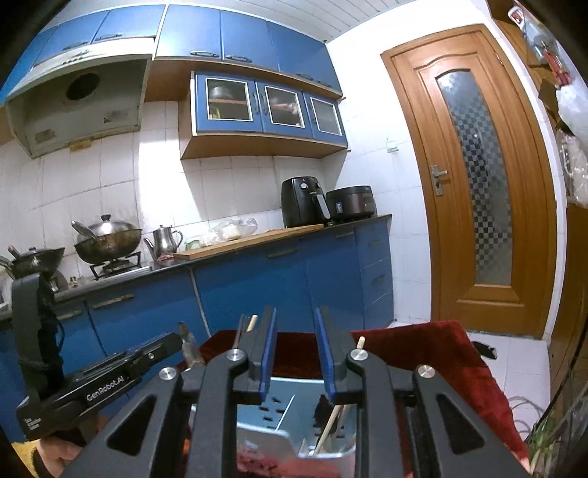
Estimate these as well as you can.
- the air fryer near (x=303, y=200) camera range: 120 cm.
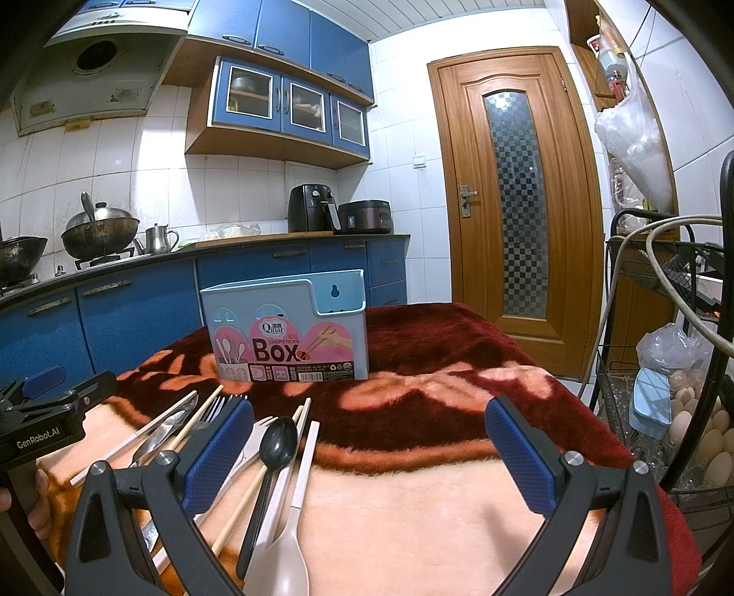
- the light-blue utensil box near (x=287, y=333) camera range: 28 cm.
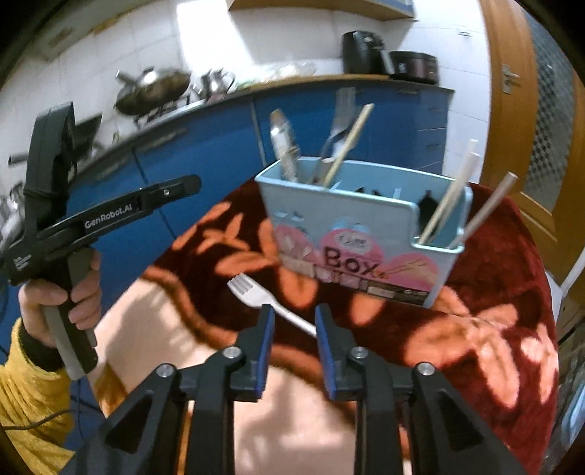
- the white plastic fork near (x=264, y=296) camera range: 23 cm.
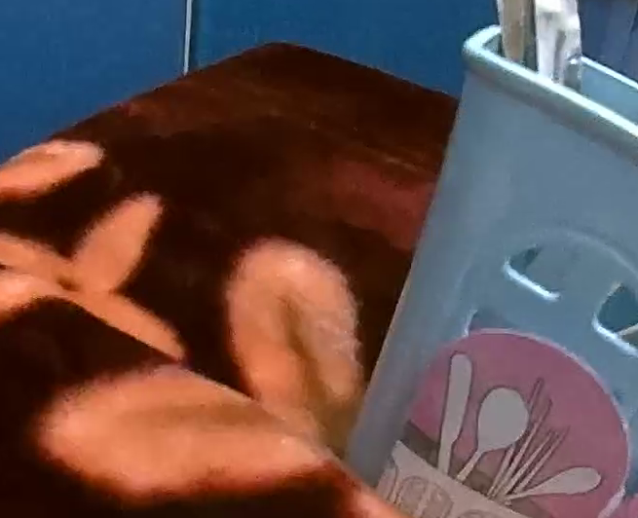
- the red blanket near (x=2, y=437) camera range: 13 cm.
